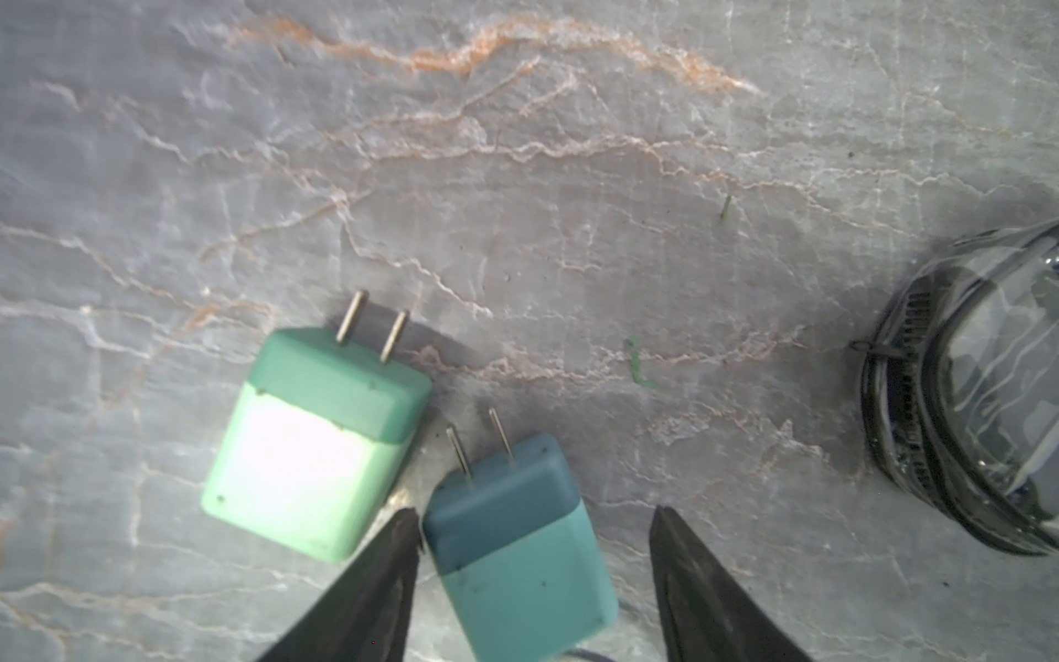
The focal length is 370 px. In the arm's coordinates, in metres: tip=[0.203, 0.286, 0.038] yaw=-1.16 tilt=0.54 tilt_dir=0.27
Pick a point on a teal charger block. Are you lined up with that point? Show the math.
Teal charger block: pixel (517, 550)
Where the gripper would land: (534, 533)
Gap right in the picture ≈ -0.005 m
Gap up in the picture ≈ -0.003 m
Picture right, in the arm's axes = (cos(yaw), sin(yaw)) = (cos(-1.16), sin(-1.16)) = (0.399, -0.917)
Picture up, in the arm's axes = (-sin(yaw), cos(yaw)) = (0.917, 0.399)
Move = gap right × picture right + gap up × picture up = -0.005 × (0.399, -0.917) + (-0.003) × (0.917, 0.399) = (-0.005, 0.003) m
Target = tip + move = (0.203, 0.286) + (-0.005, 0.003) = (0.198, 0.289) m
Distance to move = √((-0.005)² + 0.003²) = 0.006 m
Lined up (within 0.02 m)? 0.006 < 0.02, so yes
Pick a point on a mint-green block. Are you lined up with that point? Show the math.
Mint-green block: pixel (310, 442)
Where the gripper would land: (534, 533)
Gap right in the picture ≈ -0.056 m
Gap up in the picture ≈ 0.021 m
Picture right, in the arm's axes = (cos(yaw), sin(yaw)) = (cos(-1.16), sin(-1.16)) = (0.399, -0.917)
Picture up, in the arm's axes = (-sin(yaw), cos(yaw)) = (0.917, 0.399)
Move = gap right × picture right + gap up × picture up = -0.056 × (0.399, -0.917) + 0.021 × (0.917, 0.399) = (-0.003, 0.060) m
Target = tip + move = (0.203, 0.286) + (-0.003, 0.060) = (0.200, 0.346) m
Distance to move = √((-0.003)² + 0.060²) = 0.060 m
Lined up (within 0.02 m)? 0.060 ≥ 0.02, so no
